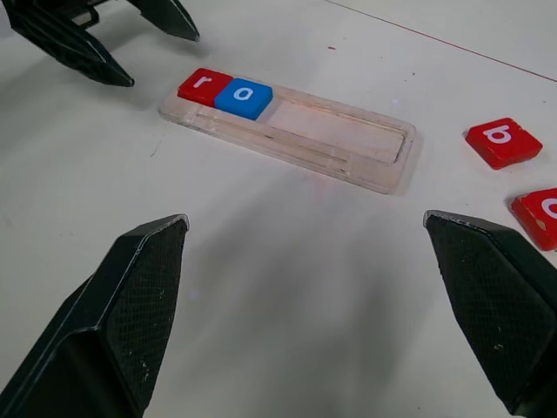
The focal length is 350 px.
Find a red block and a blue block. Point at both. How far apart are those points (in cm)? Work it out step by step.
Red block: at (503, 144), depth ≈ 19.4 cm
Blue block: at (244, 97), depth ≈ 22.6 cm
Offset across the image ≈ 15.4 cm
Depth offset = 22.6 - 19.4 = 3.2 cm
Straight-line distance = sqrt(offset across the image^2 + depth offset^2) = sqrt(15.4^2 + 3.2^2) = 15.7 cm
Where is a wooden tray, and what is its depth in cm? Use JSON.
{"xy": [341, 141], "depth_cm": 21.1}
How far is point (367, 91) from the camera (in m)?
0.244
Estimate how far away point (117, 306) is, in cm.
6.1
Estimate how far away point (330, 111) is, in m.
0.226
